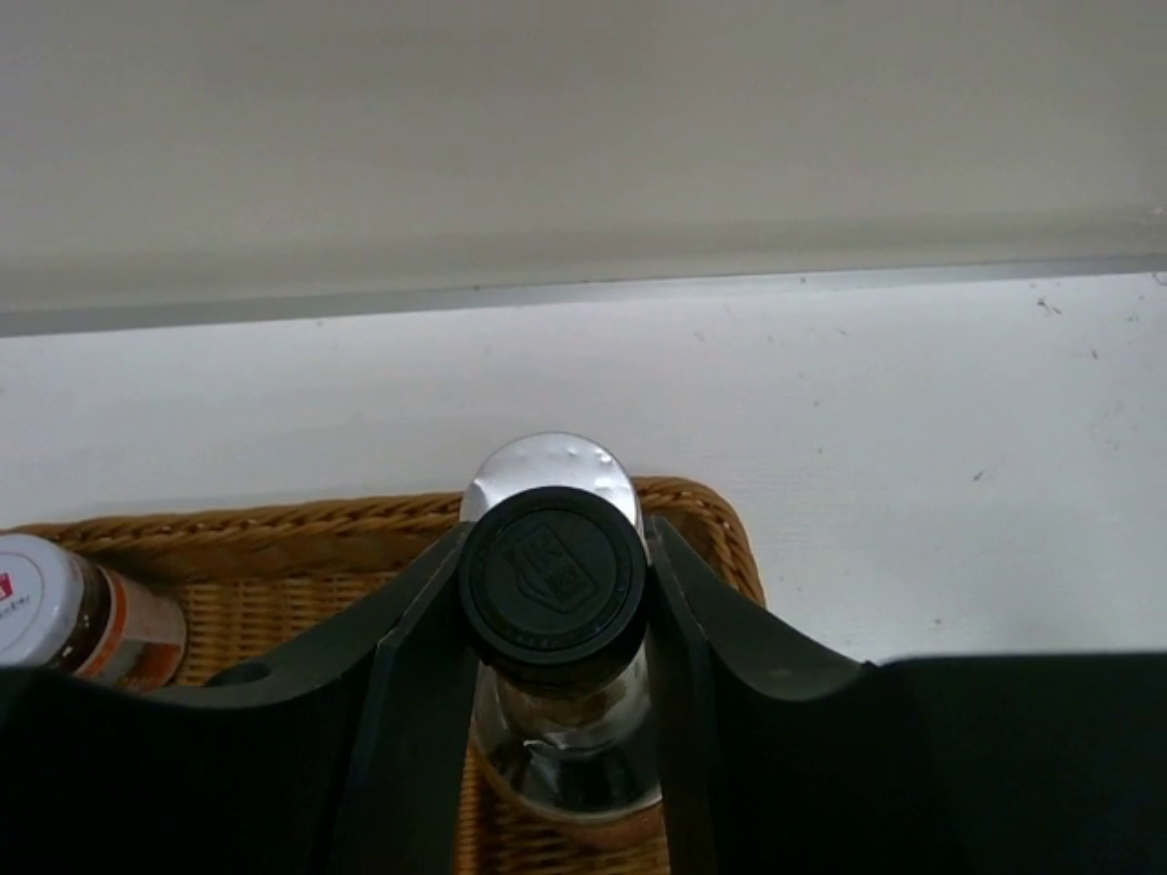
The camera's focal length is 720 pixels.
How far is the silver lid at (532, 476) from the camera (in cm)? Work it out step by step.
Actual size ≈ 5.0 cm
Edge pixels: (476, 475), (627, 480)
Size in the image = √((627 − 476)² + (480 − 475)²) = 151 px
Distance from the camera = focal length × actual size ÷ size in the image = 720 × 5.0 ÷ 151 = 23.8 cm
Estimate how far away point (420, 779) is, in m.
0.090
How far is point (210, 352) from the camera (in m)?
0.470
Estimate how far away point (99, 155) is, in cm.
39.7
